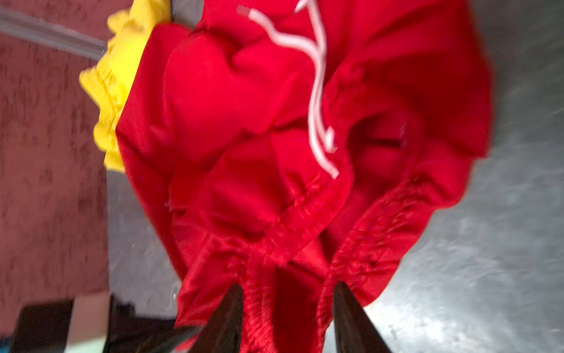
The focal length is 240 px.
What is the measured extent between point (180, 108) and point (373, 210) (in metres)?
0.296

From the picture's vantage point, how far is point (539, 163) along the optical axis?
15.5 cm

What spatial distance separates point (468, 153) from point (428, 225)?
0.062 metres

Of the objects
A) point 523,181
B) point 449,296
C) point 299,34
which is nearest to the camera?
point 523,181

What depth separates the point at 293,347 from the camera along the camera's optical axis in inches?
8.54

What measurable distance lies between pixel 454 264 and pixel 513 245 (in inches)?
1.56

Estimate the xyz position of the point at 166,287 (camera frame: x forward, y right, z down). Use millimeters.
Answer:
(460, -218, 195)

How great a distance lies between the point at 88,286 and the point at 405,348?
31.27 inches

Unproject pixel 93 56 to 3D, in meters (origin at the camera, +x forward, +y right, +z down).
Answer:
(0.676, -0.553, -0.330)

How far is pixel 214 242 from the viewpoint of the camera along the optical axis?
0.250 meters

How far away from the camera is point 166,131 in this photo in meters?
0.359

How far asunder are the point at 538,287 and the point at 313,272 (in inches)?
6.60

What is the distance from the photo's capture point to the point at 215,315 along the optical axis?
0.256ft

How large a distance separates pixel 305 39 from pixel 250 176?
0.139 meters

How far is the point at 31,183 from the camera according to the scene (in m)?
0.580

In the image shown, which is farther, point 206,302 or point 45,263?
point 45,263

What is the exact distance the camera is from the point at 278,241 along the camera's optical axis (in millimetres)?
238

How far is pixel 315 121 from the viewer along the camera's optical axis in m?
0.209

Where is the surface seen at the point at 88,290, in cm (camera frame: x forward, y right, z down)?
(66.4, -52.7, 29.0)

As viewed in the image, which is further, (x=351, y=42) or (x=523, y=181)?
(x=351, y=42)

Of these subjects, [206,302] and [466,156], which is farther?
[206,302]

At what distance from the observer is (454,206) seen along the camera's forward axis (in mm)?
185

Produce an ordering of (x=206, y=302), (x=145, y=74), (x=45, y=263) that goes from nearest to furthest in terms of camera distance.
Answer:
(x=206, y=302) → (x=145, y=74) → (x=45, y=263)
